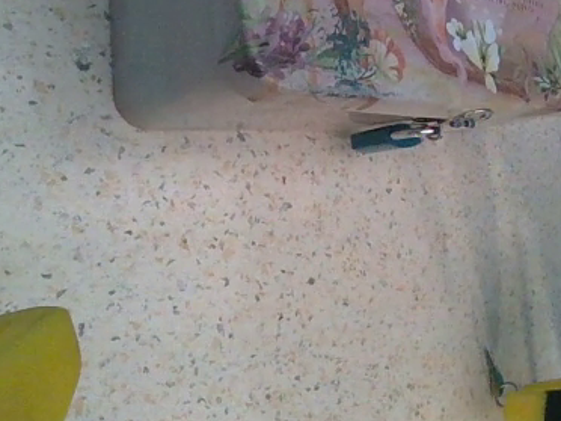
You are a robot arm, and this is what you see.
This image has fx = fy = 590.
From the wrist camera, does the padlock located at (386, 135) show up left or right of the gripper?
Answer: Right.
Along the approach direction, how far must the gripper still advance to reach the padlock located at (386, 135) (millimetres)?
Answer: 170 millimetres.
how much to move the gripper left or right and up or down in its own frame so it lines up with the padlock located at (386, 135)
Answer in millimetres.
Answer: Right 18 millimetres and down 54 millimetres.
